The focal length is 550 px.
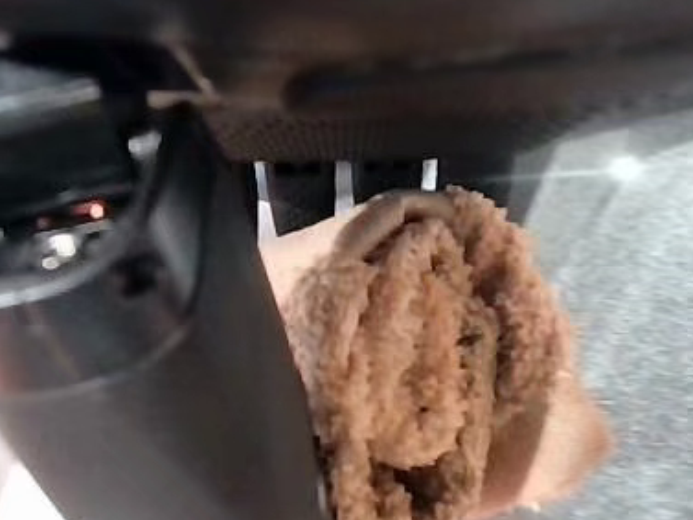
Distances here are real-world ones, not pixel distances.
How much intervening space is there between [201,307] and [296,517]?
3.9 cm

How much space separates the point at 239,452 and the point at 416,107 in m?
0.050

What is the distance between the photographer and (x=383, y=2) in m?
0.054

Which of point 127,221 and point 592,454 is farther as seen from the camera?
point 592,454

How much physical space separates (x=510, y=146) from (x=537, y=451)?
48mm

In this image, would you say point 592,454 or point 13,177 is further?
point 592,454

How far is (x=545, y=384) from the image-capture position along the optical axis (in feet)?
0.287

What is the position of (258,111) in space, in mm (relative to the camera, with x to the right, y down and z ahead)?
(-11, -18, 68)

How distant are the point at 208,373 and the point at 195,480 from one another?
0.016 metres

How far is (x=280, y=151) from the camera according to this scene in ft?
0.269

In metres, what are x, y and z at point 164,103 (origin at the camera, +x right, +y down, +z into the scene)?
(-0.020, -0.017, 0.062)

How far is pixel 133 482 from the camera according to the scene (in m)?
0.070

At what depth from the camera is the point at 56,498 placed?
0.234 ft

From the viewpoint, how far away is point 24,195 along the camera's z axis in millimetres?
60

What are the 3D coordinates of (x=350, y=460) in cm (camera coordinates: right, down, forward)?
(0.0, 3.2, 8.5)

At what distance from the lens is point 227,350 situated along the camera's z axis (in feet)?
0.225

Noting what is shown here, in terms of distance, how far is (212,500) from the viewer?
0.073m

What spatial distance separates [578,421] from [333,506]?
43mm

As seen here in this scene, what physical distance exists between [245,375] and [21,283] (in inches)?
1.15

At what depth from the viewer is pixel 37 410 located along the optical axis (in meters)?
0.062
